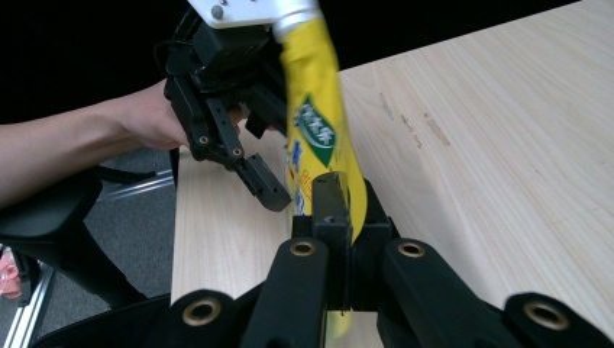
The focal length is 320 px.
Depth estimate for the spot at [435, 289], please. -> It's 6 centimeters away.
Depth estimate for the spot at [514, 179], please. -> It's 28 centimeters away.
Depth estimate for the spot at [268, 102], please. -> It's 25 centimeters away.
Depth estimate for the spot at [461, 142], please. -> It's 31 centimeters away.
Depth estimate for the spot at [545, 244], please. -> It's 24 centimeters away.
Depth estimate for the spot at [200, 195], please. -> It's 34 centimeters away.
